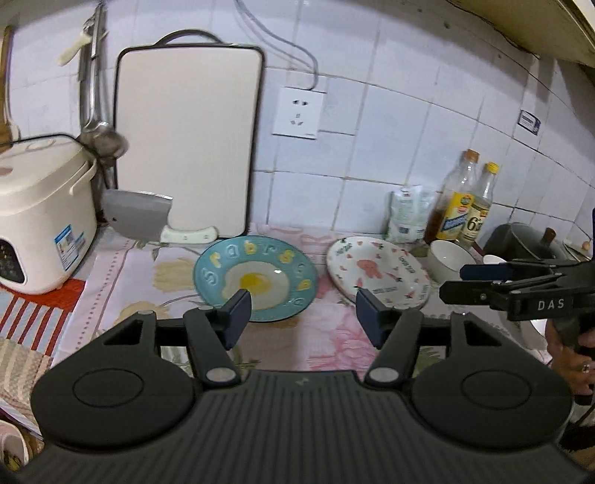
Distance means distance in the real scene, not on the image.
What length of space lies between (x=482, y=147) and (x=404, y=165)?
240 mm

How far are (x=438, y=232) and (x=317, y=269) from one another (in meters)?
0.334

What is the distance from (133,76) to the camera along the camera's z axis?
37.5cm

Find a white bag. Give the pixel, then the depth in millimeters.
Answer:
(407, 216), 601 millimeters

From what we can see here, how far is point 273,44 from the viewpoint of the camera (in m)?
0.408

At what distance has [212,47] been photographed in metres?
0.382

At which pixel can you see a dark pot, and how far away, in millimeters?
(524, 242), 560 millimeters

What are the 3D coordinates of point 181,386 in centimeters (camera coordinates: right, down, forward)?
(-2.7, 3.6, 5.3)

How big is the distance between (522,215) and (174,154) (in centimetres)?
103.1

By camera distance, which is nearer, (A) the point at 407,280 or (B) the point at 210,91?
(B) the point at 210,91

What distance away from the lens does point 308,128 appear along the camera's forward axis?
1.652ft

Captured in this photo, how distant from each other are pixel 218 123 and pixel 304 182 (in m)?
0.217

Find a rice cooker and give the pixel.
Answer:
[41,216]

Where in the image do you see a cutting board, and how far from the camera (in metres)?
(186, 142), 0.452 metres

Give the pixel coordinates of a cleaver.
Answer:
(138, 218)

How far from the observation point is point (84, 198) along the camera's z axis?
15.28 inches

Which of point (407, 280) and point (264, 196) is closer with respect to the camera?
point (407, 280)

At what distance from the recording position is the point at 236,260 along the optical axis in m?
0.492

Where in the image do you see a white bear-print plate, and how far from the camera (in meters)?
(378, 272), 0.514 meters

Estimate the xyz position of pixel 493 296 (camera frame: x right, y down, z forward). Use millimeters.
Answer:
(143, 49, 165)

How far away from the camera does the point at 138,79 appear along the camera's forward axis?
38.1cm

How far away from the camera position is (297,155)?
1.768ft

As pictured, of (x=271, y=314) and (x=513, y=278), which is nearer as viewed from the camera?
(x=513, y=278)
